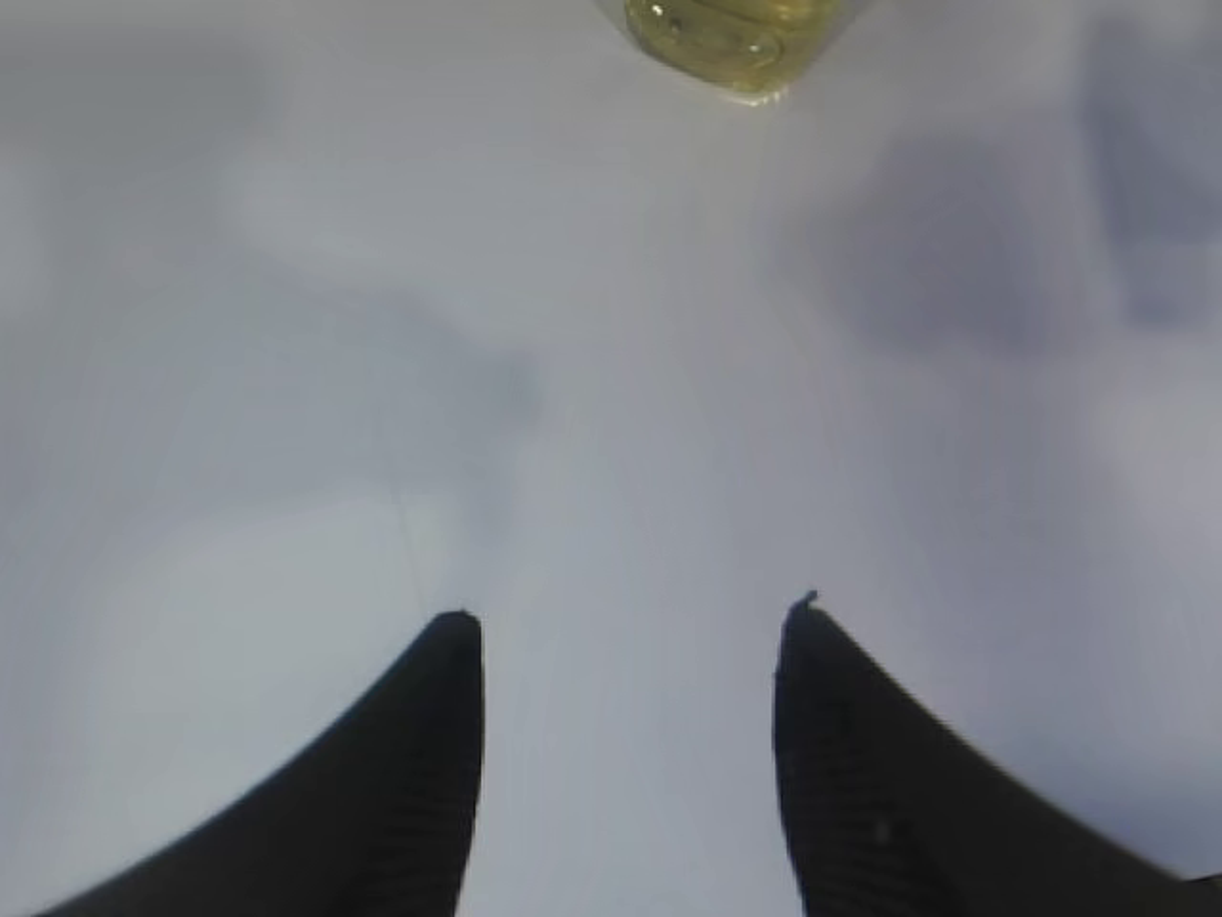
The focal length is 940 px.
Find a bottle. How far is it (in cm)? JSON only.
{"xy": [749, 46], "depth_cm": 28.2}
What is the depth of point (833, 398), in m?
0.297
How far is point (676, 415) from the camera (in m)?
0.295
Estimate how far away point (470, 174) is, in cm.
29.5
